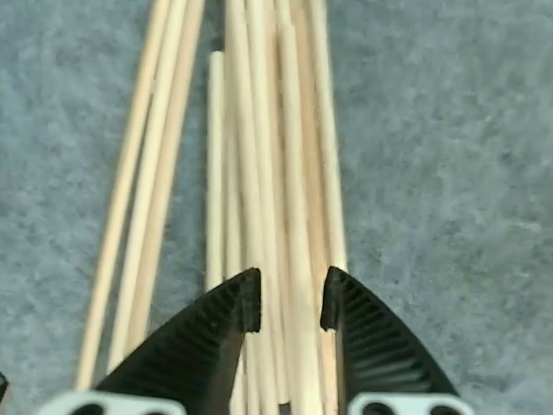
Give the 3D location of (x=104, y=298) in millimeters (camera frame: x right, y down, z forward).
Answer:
(-60, 32, 141)

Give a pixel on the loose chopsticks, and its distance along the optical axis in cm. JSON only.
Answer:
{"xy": [259, 171], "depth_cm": 13.3}

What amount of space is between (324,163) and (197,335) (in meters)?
0.069

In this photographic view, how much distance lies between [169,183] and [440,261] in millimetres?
99

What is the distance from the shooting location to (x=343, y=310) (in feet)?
0.340

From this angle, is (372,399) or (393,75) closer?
(372,399)

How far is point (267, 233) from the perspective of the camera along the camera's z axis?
13.4 cm

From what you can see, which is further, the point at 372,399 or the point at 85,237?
the point at 85,237

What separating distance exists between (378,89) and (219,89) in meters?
0.055

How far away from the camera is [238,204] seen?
13.6 centimetres

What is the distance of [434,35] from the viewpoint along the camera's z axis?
135 mm

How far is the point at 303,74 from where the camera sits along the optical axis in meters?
0.131

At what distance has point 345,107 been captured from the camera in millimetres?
138

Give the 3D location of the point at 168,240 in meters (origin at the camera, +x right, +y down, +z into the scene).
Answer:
(-0.038, 0.012, 0.142)

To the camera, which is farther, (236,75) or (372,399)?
(236,75)

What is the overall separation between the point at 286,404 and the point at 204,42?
129 mm

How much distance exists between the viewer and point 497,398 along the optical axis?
0.465ft

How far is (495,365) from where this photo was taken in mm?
141
